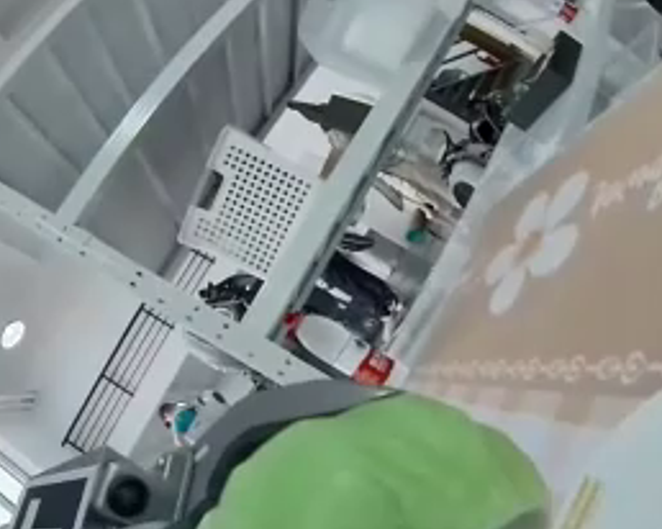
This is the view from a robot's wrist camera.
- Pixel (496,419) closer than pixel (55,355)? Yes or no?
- Yes
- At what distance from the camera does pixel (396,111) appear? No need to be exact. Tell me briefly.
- 793 millimeters, roughly.
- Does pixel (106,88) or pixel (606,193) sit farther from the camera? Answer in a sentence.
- The farther one is pixel (106,88).
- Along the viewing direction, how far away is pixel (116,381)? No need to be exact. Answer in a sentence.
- The camera is 5812 millimeters from pixel (116,381).
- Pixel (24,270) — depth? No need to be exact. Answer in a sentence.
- It's roughly 5132 millimeters from the lens.
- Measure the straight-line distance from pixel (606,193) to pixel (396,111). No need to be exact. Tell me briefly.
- Close to 539 millimeters.
